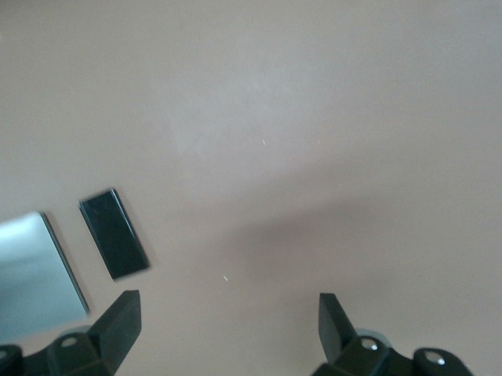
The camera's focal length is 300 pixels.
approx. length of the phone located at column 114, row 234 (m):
0.155
